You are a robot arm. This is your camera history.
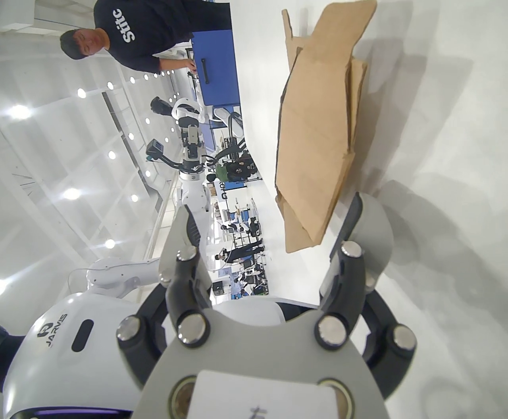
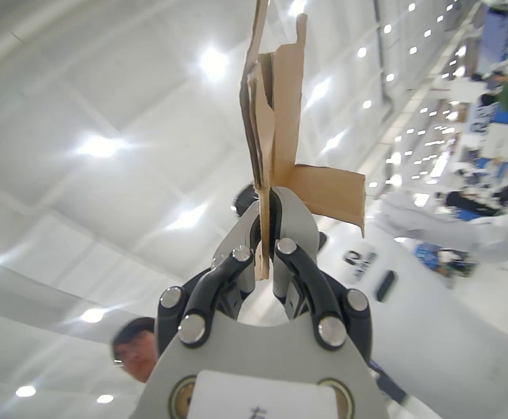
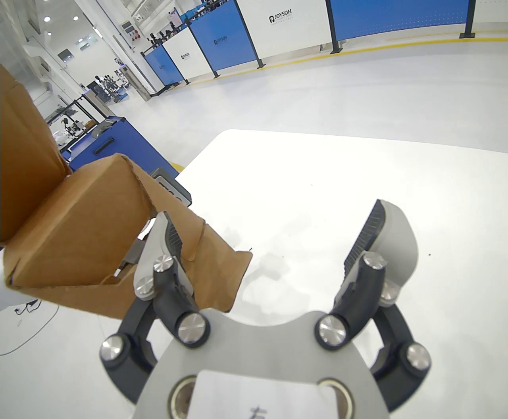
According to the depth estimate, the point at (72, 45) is 3.964 meters from the camera.
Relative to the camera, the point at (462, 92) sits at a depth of 1.354 meters.
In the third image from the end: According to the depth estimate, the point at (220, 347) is 0.056 meters from the camera.
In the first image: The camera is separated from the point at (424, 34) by 0.076 meters.
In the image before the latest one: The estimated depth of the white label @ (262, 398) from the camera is 0.045 meters.
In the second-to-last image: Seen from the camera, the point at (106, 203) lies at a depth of 3.562 meters.
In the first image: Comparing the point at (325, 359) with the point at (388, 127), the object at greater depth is the point at (388, 127).
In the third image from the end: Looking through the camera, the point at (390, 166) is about 0.108 meters away.
